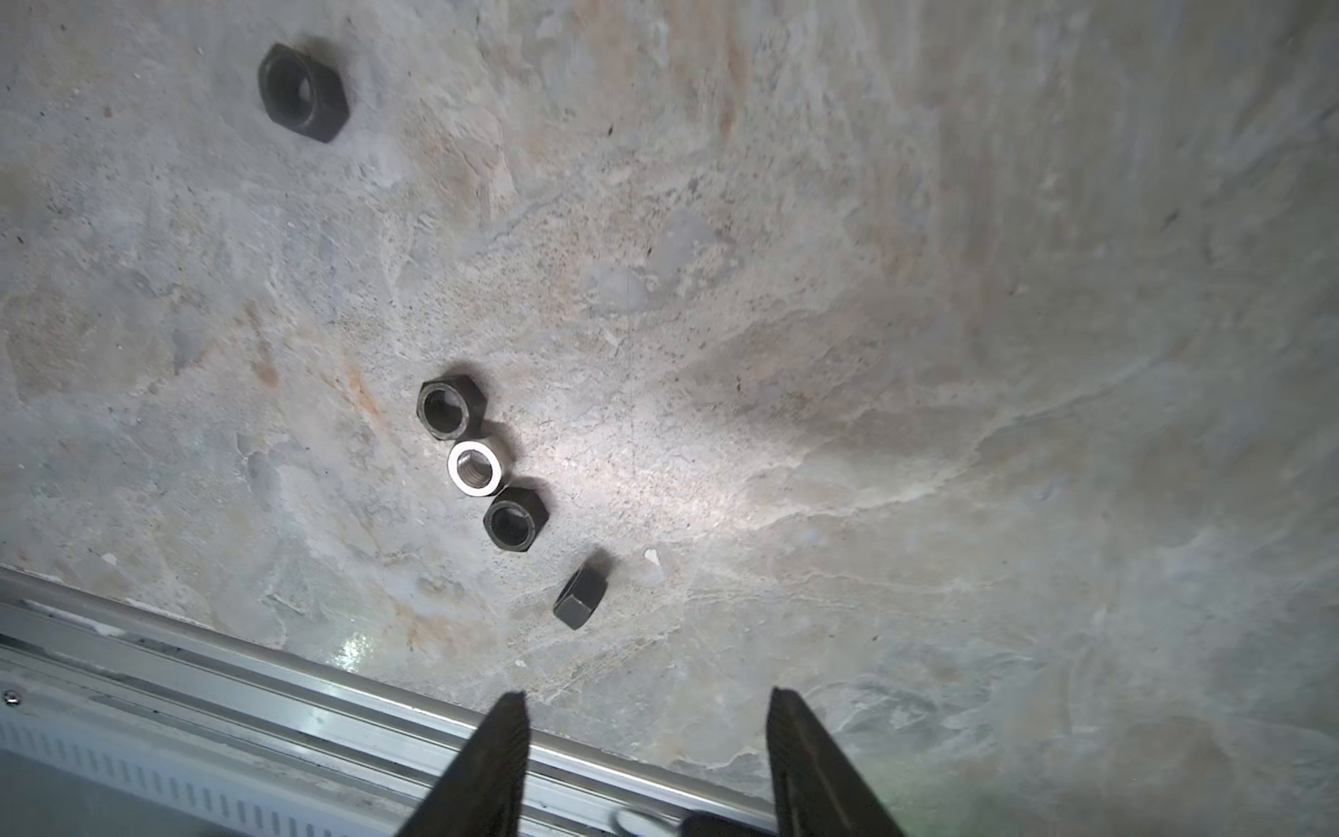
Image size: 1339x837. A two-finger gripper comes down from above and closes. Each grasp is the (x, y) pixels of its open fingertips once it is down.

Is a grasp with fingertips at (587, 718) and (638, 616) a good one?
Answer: No

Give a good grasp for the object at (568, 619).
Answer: [[552, 554], [621, 611]]

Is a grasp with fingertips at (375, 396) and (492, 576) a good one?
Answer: No

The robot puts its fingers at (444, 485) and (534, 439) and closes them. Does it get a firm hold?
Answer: Yes

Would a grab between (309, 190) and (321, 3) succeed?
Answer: Yes

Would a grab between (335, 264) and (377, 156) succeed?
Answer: No

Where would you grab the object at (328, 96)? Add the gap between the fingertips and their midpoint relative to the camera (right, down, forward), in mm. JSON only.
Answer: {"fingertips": [[306, 176], [319, 17]], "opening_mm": 43, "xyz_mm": [-108, -106, 152]}

